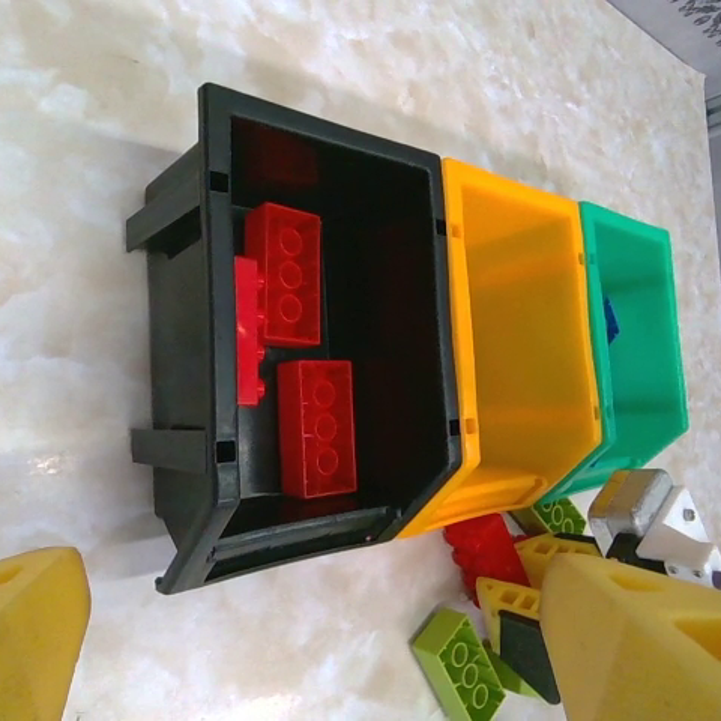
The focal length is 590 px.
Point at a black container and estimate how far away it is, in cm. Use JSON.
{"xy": [374, 188], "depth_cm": 27.2}
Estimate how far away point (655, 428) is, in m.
0.412
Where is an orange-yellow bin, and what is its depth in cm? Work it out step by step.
Location: (515, 239)
Opposite edges: (497, 511), (535, 189)
Size in the image = sqrt((535 - 497)**2 + (511 - 189)**2) = 324 px
Actual size ~ 18.2 cm
Depth = focal length * actual size / size in the image = 590 * 18.2 / 324 = 33.1 cm
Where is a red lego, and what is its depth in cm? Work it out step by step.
Location: (317, 457)
Opposite edges: (313, 361), (320, 496)
Size in the image = sqrt((320 - 313)**2 + (496 - 361)**2) = 135 px
Actual size ~ 6.4 cm
Depth = focal length * actual size / size in the image = 590 * 6.4 / 135 = 28.0 cm
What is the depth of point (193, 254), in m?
0.216
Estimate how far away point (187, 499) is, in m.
0.219
